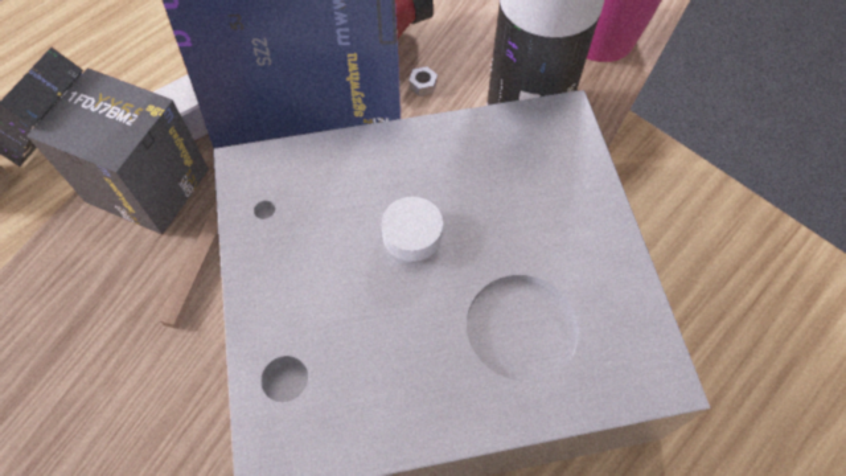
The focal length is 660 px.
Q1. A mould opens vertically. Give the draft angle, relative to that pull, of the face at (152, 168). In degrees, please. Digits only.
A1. 0

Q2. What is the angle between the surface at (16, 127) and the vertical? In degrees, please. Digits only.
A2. 0

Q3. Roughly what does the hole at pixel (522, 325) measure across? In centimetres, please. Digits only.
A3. 4.9

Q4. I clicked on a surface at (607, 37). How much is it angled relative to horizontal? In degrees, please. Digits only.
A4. 82

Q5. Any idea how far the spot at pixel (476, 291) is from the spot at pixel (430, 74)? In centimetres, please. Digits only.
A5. 18.8

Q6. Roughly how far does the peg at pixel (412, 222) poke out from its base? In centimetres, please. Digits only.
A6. 1.1

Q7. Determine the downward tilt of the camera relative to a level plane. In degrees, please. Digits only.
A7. 62

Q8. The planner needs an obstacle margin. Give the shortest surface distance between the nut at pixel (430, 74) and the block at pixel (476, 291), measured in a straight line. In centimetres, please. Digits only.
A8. 6.6

